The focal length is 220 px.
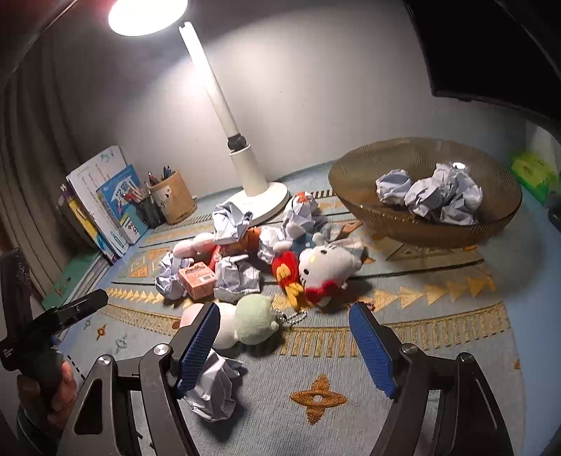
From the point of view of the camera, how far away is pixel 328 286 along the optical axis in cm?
19.3

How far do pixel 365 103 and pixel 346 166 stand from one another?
5.38 inches

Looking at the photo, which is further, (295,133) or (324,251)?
(295,133)

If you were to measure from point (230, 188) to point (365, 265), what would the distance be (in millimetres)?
391

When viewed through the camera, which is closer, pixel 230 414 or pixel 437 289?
pixel 230 414

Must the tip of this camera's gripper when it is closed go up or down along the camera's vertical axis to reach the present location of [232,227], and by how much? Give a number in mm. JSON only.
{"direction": "up", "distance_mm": 61}

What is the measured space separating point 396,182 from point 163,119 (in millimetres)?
518

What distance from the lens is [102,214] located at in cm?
45.8

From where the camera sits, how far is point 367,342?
0.287 ft

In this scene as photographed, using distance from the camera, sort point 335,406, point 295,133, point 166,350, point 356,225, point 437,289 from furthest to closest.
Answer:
point 295,133 → point 356,225 → point 437,289 → point 335,406 → point 166,350

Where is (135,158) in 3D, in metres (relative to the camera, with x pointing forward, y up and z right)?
(0.497, 0.264, -0.439)

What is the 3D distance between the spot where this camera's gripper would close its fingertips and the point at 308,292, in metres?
0.075

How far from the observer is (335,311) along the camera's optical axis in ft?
0.675

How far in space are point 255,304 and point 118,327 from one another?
303 mm

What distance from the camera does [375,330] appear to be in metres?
0.083

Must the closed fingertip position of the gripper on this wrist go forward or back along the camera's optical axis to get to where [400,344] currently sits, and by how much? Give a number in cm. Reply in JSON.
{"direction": "back", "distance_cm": 5.6}

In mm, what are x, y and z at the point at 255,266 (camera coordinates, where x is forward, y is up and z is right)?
(280, -26, -35)

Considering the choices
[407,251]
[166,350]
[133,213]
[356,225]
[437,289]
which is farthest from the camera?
[133,213]

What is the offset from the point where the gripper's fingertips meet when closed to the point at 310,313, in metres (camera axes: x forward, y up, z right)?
(0.084, -0.032, 0.028)

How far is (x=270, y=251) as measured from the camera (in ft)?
0.816

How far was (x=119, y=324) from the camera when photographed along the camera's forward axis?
0.969ft

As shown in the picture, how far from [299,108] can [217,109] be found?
15.2 cm

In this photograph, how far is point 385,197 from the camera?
0.251m

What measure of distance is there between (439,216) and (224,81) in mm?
432

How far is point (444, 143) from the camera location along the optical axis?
25.6 centimetres

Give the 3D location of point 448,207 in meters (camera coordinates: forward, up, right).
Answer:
(0.176, 0.042, 0.175)

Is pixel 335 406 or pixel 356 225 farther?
pixel 356 225
